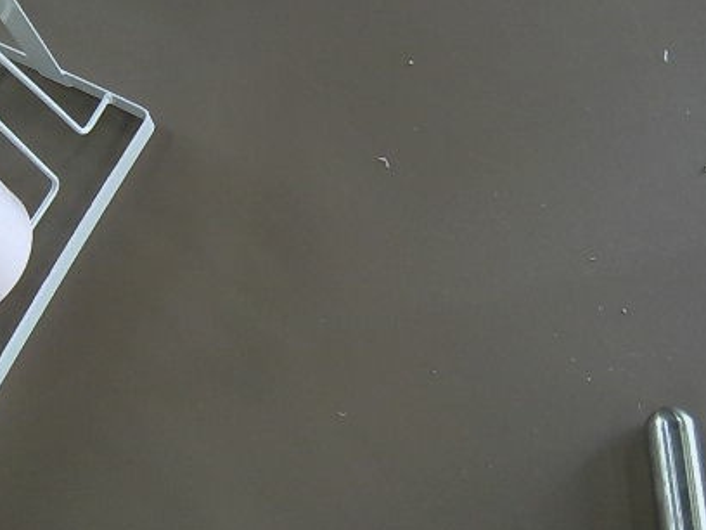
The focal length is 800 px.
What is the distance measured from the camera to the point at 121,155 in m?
0.436

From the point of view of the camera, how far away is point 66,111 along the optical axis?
44.3cm

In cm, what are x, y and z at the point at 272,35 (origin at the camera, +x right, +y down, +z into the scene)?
(-4.6, -13.2, 46.1)

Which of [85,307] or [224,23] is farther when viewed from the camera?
[224,23]

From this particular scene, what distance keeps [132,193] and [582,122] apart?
0.251 meters

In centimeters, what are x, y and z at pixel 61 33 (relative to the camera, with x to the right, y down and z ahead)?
(-16.7, -13.2, 45.8)

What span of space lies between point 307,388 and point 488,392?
9.2 cm

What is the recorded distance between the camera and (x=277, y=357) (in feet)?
1.342

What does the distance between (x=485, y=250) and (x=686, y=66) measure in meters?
0.164

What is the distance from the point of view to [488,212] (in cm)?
43.4

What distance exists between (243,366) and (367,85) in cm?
17.2

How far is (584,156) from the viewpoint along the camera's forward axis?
44.5 cm

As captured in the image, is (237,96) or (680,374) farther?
(237,96)

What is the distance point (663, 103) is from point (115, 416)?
0.342 meters

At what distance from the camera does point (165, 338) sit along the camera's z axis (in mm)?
410

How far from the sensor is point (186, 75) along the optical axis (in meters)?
0.453

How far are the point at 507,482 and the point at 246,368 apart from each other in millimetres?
141

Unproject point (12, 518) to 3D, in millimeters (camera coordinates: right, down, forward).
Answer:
(-162, 121, 383)

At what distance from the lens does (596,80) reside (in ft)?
1.505

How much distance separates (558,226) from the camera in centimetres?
43.3
